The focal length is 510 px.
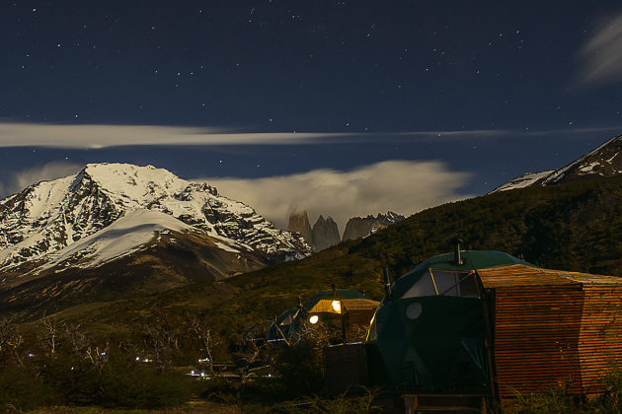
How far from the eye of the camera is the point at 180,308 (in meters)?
76.7

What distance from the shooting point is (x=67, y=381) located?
2217 centimetres

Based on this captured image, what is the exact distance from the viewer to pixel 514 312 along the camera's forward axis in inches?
512

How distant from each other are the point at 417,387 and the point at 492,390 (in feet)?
8.19

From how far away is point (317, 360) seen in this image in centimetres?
1986

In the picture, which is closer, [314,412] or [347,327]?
[314,412]

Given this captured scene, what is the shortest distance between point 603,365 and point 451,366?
3.85 m

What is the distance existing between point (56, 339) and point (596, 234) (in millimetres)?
60804

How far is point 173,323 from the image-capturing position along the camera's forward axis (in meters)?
54.7

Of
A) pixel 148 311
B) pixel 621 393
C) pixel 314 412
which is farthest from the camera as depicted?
pixel 148 311

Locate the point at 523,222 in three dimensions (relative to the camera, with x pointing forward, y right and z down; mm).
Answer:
(78312, 32366, 2328)

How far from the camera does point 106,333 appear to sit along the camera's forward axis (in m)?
53.4

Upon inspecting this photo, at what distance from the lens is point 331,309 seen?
38031mm

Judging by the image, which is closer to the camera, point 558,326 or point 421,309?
point 558,326

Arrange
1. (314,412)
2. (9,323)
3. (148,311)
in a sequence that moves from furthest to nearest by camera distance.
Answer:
(148,311), (9,323), (314,412)

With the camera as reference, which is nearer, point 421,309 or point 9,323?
point 421,309

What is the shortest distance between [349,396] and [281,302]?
4944 cm

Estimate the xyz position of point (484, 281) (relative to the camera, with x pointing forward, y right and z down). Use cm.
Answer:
(1416, 477, 205)

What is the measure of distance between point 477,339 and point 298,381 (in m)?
7.63

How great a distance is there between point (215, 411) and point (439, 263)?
10424mm

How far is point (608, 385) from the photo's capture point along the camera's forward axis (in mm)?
12141

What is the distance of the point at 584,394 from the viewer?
1293cm

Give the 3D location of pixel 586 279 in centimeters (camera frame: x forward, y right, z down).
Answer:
(1388, 744, 196)
